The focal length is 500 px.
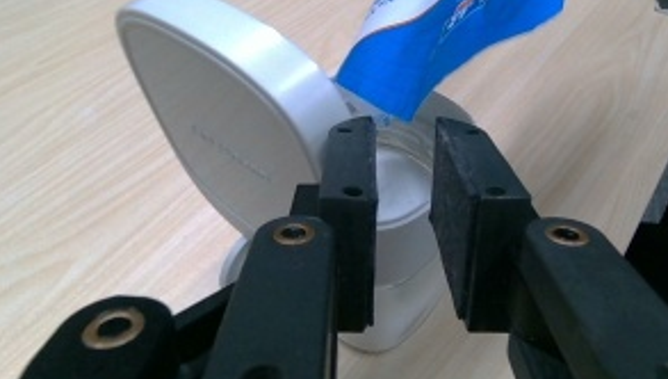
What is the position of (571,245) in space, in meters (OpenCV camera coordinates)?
(0.034, 0.008, 0.069)

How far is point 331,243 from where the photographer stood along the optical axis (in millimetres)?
72

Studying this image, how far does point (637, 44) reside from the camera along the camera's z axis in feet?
1.262

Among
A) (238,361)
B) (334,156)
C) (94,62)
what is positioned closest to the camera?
(238,361)

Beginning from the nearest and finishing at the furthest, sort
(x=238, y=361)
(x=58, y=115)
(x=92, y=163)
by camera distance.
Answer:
(x=238, y=361), (x=92, y=163), (x=58, y=115)

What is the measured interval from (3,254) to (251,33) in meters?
0.261

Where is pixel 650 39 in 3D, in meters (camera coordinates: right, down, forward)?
(0.266, -0.125, 0.388)

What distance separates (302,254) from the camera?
0.070 meters

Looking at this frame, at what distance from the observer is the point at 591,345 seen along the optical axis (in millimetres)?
53

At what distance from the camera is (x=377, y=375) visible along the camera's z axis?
0.762 feet

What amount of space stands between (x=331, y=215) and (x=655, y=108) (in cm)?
35.2

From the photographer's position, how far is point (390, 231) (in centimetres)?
16.0

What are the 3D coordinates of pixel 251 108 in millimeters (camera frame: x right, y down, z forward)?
(-17, -17, 102)

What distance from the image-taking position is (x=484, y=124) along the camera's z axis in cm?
33.4

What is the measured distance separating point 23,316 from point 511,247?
0.872 ft

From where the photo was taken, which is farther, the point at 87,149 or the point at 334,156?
the point at 87,149

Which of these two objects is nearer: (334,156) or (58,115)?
(334,156)

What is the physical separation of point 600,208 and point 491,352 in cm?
11.7

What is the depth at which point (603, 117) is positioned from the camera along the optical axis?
0.332 m

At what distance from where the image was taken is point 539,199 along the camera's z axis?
290 mm

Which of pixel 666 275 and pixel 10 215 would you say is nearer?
pixel 10 215

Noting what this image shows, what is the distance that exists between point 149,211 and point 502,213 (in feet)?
0.860
